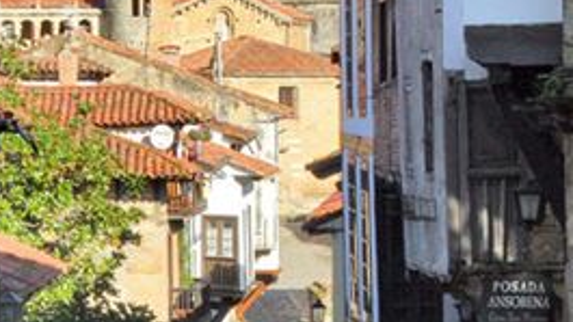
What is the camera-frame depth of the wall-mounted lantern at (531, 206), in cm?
2237.5
